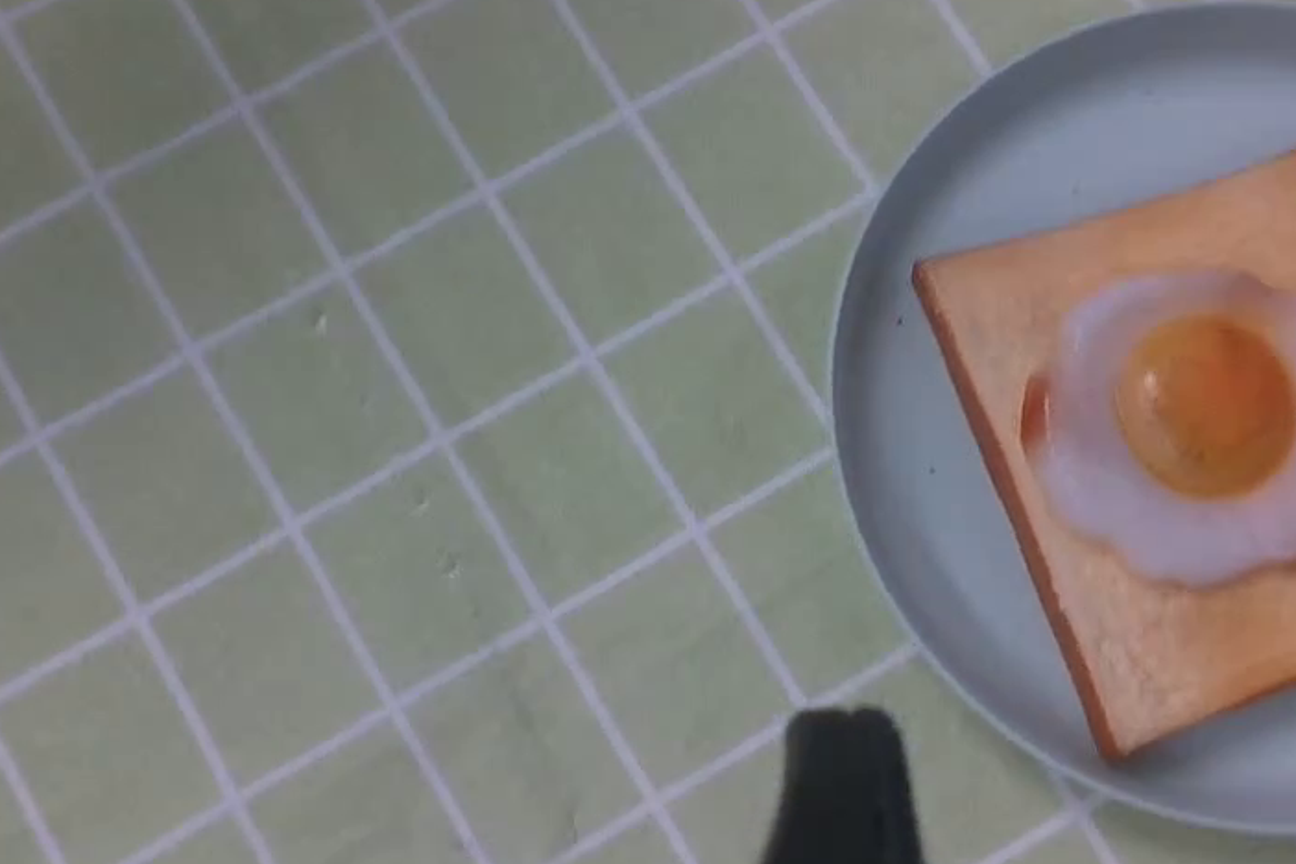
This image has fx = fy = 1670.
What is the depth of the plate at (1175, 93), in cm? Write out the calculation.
Actual size ≈ 18.7 cm
Opposite edges: (1263, 6), (1263, 831)
Size in pixels = 831 − 6 = 825 px
Distance = focal length × actual size / size in pixels = 1670 × 18.7 / 825 = 37.9 cm
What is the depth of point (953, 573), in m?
0.379
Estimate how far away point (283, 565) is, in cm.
38.3
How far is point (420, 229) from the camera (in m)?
0.401
